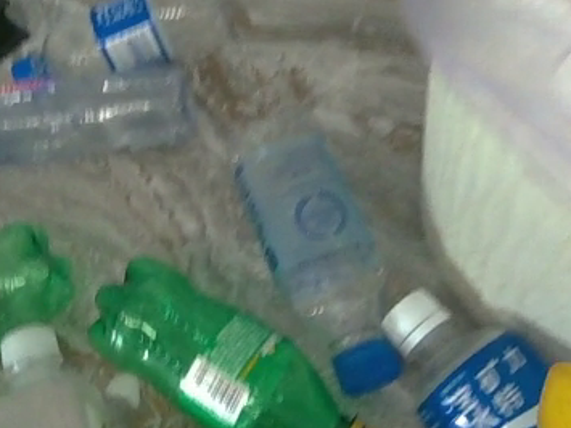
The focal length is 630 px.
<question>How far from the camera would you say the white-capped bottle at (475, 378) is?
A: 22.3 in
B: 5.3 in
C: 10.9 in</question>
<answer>C</answer>
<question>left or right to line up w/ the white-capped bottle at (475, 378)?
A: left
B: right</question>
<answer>B</answer>
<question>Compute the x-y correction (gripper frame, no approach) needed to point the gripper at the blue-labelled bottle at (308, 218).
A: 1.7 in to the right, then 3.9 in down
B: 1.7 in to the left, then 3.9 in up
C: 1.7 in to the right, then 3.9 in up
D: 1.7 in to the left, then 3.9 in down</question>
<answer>A</answer>
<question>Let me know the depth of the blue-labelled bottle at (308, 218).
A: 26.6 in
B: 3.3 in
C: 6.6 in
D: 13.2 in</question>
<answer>D</answer>
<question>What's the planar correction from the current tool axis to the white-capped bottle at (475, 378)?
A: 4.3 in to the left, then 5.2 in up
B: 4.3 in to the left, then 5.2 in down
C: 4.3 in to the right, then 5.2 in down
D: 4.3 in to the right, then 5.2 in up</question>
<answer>C</answer>
